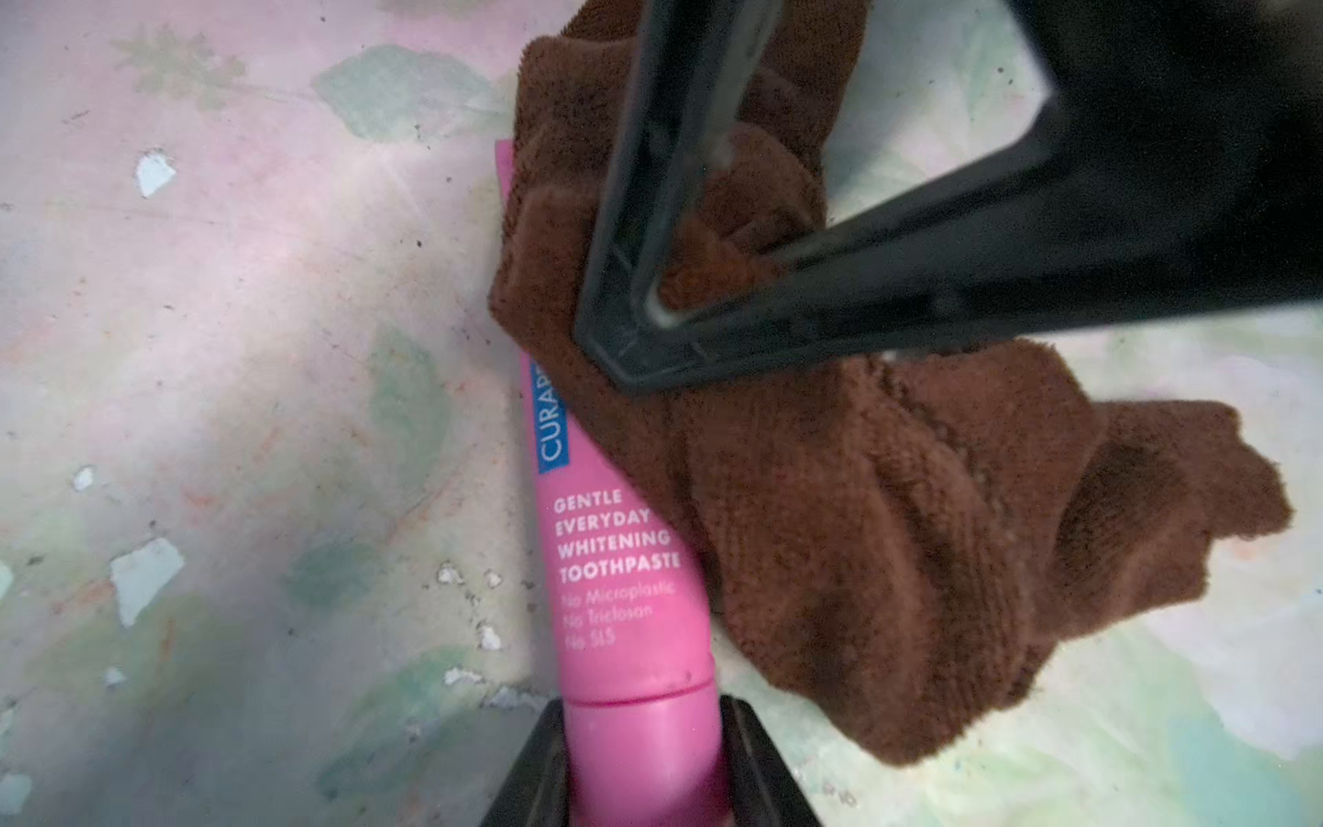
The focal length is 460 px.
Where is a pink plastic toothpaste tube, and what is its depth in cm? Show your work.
Pixel: (631, 632)
Opposite edges: (550, 598), (703, 580)
Size in pixels = sqrt((703 - 550)^2 + (598 - 580)^2) = 154 px
Real size ≈ 2.8 cm
Depth = focal length * real size / size in pixels = 460 * 2.8 / 154 = 8.4 cm
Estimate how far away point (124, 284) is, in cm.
10.9
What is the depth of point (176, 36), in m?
0.123
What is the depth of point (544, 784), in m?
0.071
